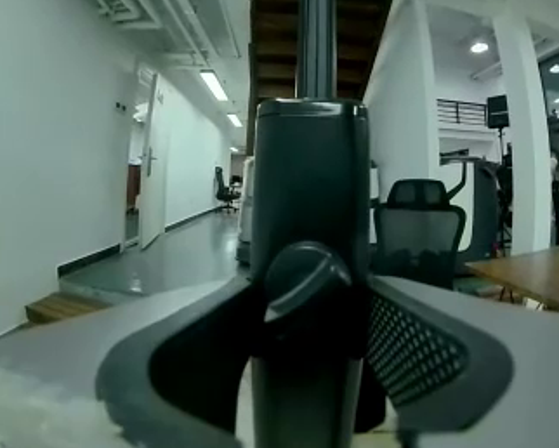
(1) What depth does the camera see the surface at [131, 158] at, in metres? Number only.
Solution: 2.936
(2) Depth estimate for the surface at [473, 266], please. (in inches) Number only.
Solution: 46.4
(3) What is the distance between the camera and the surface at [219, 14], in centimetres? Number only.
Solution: 198.9
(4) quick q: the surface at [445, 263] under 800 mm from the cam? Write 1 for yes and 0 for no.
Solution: 0
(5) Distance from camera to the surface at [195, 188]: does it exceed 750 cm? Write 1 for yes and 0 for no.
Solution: 0
